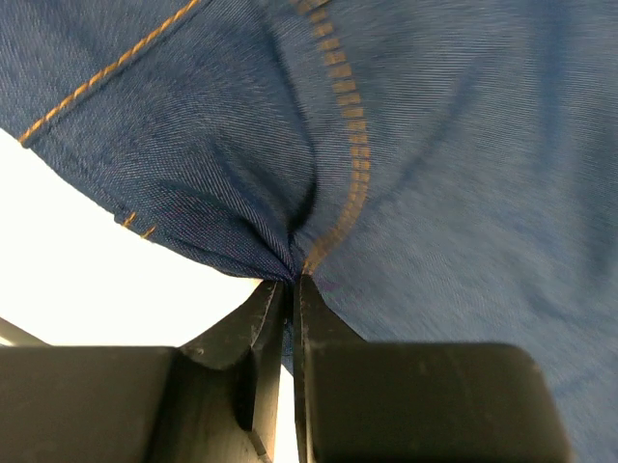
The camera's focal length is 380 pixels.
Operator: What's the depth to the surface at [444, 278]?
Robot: About 0.183 meters.
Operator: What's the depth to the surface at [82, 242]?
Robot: About 0.153 meters.
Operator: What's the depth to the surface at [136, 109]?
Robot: About 0.135 meters.
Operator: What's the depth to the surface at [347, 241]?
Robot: About 0.167 meters.
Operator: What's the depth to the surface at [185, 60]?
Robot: About 0.132 meters.
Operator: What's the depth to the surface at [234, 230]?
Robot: About 0.151 meters.
